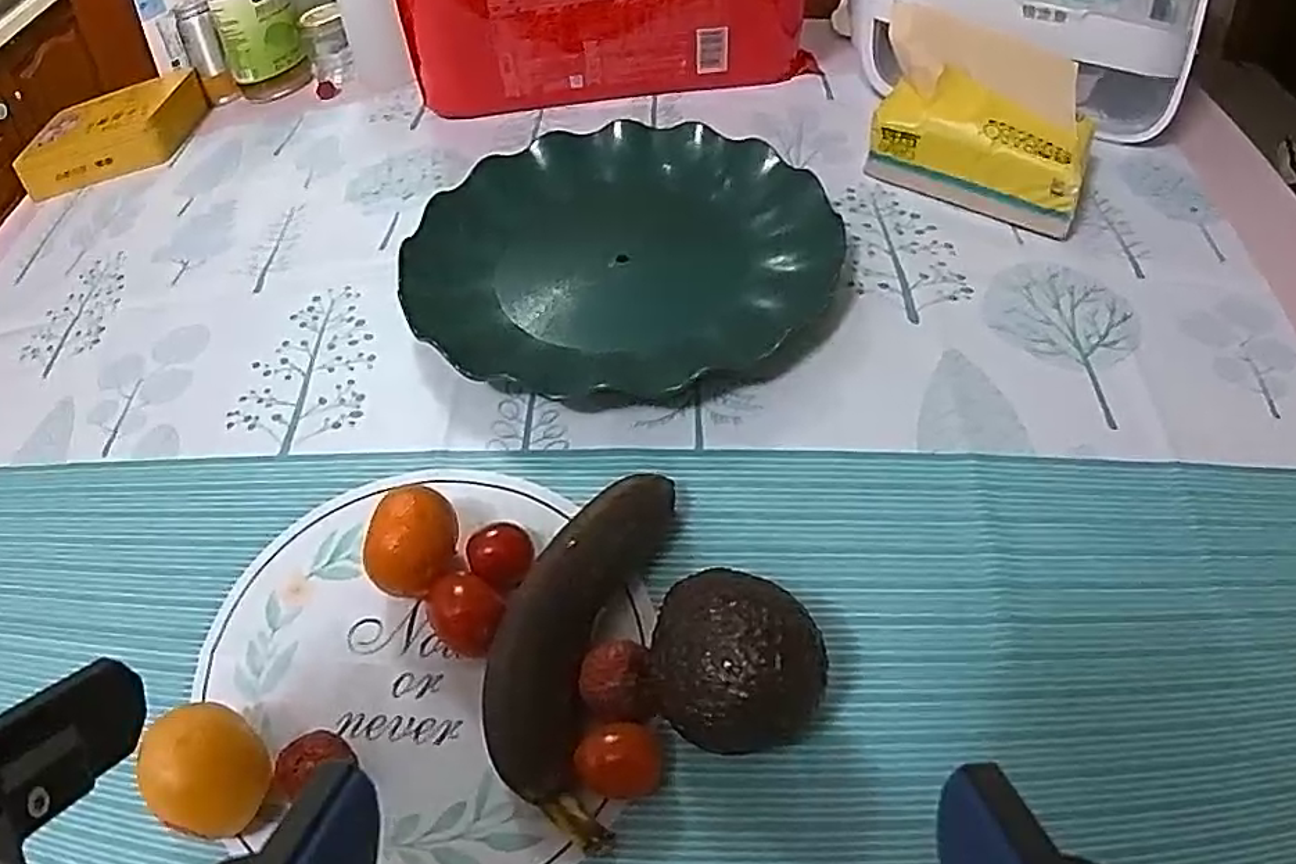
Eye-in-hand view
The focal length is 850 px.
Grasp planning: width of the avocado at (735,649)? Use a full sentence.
The true width of the avocado at (735,649) is 5.9 centimeters.
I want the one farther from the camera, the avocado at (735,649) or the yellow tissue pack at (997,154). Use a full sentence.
Out of the avocado at (735,649) and the yellow tissue pack at (997,154), the one further from the camera is the yellow tissue pack.
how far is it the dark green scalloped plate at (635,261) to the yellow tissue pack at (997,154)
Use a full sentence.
The direct distance between the dark green scalloped plate at (635,261) and the yellow tissue pack at (997,154) works out to 22.5 centimeters.
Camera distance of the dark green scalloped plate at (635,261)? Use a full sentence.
The dark green scalloped plate at (635,261) lies at roughly 44.5 centimeters from the camera.
